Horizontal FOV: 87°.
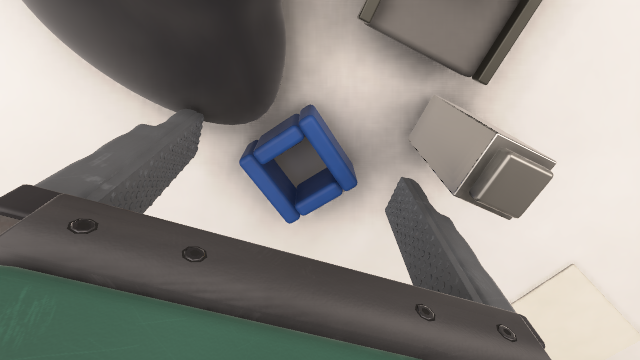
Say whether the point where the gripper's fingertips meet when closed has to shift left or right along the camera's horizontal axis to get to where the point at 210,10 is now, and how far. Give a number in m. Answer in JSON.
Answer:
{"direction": "left", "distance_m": 0.034}

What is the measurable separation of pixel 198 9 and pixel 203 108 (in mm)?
46

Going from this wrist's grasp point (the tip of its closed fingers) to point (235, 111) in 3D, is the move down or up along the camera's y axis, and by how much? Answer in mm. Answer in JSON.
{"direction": "up", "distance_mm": 26}

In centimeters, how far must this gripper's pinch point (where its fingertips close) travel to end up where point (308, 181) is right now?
3.1

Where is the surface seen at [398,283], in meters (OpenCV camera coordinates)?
(0.019, 0.025, 0.080)

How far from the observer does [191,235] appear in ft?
0.231

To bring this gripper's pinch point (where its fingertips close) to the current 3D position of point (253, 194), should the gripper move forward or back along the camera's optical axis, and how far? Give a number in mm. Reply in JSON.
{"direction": "forward", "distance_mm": 41}

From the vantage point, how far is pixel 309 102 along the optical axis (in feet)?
0.658

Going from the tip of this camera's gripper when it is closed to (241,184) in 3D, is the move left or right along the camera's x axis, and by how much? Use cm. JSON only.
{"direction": "left", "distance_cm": 4.2}

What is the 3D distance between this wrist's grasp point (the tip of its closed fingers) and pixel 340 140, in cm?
3.9

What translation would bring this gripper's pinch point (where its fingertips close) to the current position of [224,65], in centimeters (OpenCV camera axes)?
(-3.3, -4.4, -3.3)

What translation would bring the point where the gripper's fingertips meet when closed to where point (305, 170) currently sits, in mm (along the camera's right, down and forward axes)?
(1, 2, 34)

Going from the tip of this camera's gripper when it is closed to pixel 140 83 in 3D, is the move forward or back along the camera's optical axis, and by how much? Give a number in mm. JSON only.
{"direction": "back", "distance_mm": 26}

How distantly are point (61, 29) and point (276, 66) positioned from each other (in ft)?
0.308

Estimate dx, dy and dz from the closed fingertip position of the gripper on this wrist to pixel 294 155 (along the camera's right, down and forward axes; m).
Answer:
(-0.006, -0.008, 0.030)

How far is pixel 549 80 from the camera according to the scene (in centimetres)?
19.8

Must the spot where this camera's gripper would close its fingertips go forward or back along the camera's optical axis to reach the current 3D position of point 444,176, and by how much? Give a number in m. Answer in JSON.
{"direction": "back", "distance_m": 0.036}

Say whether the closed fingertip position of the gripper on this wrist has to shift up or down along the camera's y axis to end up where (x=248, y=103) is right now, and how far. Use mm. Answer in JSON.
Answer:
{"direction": "up", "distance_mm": 30}

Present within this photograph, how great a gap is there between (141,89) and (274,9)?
0.075 meters

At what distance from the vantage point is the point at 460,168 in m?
0.140
